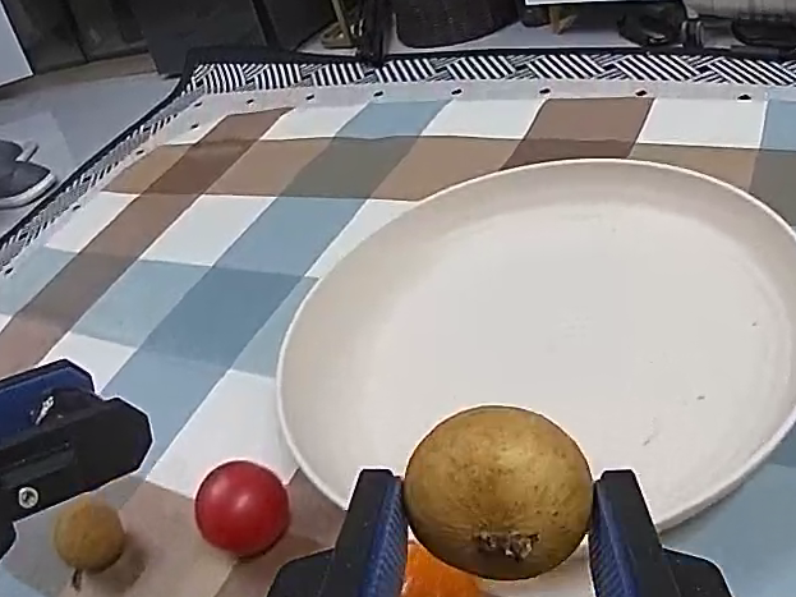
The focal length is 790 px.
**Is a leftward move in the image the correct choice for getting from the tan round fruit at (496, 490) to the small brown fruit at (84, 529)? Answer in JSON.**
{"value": "yes"}

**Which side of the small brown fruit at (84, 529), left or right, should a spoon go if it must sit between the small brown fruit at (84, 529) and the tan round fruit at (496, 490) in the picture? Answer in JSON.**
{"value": "right"}

